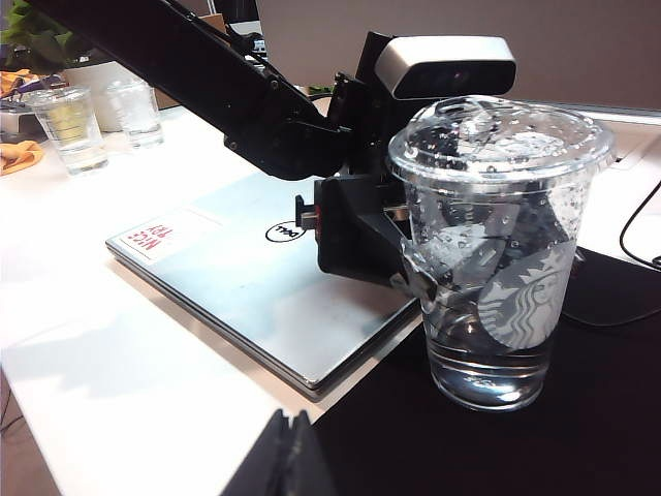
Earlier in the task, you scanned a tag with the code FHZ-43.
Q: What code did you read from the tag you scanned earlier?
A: FHZ-43
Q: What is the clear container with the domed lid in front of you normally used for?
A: Holding cold drinks
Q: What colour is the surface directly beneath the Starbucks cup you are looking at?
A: The surface beneath the cup is black.
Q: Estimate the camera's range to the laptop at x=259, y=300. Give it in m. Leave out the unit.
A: 0.359
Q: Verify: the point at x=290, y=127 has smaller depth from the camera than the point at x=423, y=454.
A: No.
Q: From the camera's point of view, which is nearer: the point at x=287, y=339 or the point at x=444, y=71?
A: point at x=444, y=71
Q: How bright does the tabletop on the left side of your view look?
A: It looks very bright, almost washed out.
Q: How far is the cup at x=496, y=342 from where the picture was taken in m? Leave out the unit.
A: 0.226
